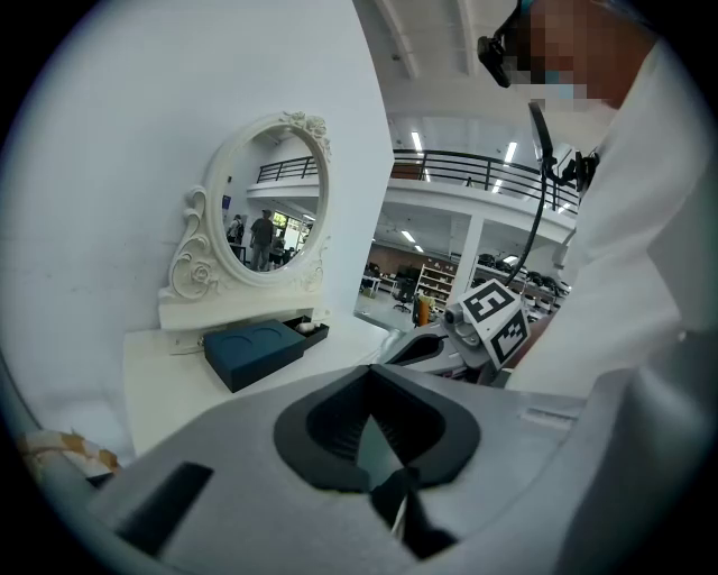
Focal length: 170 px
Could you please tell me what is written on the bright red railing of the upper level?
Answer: The railing on the upper level is actually black rather than bright red, and I can't see any writing on it.
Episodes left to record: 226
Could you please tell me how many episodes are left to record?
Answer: There are 226 episodes left to record.
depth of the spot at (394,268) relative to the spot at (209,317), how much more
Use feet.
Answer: 16.6 feet
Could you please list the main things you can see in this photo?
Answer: I can see a mirror, a dark box on a white table, a gripper, a person in white, black-and-white markers, and a room with a railed balcony.
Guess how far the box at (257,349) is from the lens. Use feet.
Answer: 1.2 feet
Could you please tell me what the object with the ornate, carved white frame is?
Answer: A vanity mirror
